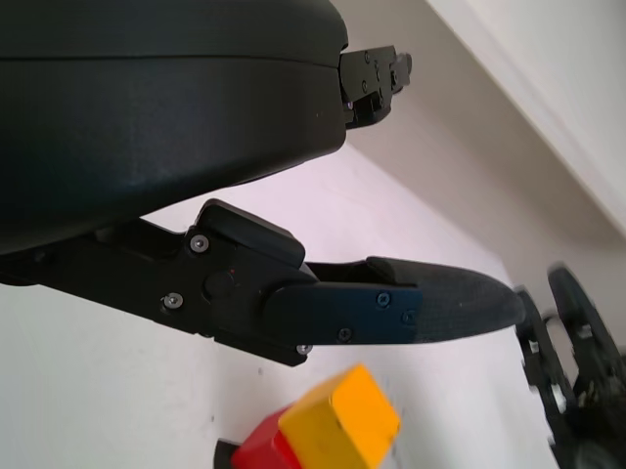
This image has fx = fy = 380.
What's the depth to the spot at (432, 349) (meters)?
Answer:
0.434 m
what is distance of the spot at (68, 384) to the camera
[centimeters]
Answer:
21.1 cm
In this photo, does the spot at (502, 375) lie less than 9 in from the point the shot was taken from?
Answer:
no
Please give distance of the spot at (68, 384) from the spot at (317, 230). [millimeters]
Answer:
250 mm
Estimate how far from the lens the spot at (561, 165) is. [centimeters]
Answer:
55.1 cm
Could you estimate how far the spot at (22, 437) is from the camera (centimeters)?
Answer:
18.9 cm
